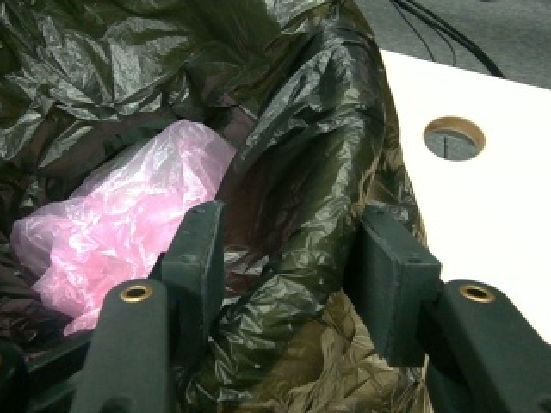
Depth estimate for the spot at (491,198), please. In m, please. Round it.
0.30

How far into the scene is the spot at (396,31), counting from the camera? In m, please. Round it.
1.28

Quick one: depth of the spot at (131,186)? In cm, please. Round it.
20

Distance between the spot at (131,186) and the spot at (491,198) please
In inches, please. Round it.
10

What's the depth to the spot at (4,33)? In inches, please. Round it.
8

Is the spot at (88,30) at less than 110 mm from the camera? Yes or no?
No.

